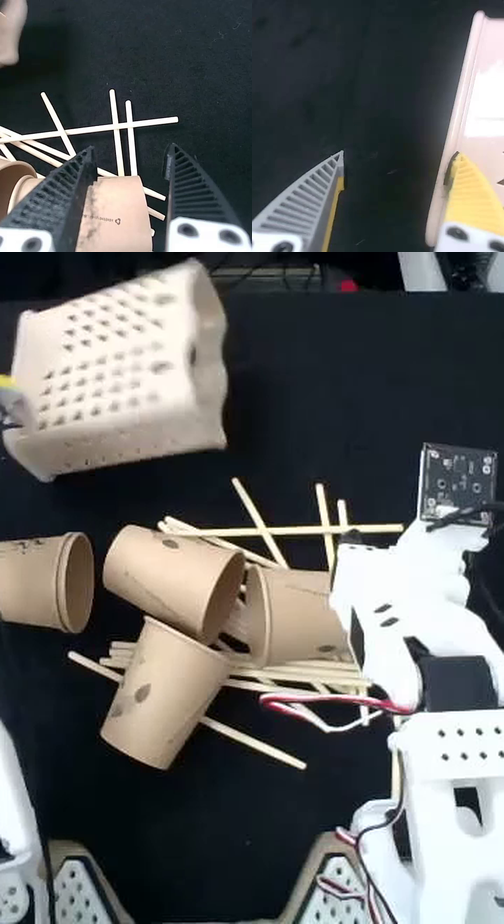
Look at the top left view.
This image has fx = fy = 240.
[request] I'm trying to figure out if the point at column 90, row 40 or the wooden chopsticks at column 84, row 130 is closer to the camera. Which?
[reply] The wooden chopsticks at column 84, row 130.
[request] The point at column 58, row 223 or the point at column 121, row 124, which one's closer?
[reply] The point at column 58, row 223.
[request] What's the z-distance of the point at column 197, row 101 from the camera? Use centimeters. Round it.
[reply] 24 centimeters.
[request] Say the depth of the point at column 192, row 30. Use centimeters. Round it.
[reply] 27 centimeters.
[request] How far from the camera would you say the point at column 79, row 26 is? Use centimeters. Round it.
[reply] 30 centimeters.
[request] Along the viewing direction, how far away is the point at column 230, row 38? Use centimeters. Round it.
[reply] 26 centimeters.
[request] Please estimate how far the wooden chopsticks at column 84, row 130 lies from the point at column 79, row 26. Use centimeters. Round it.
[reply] 15 centimeters.
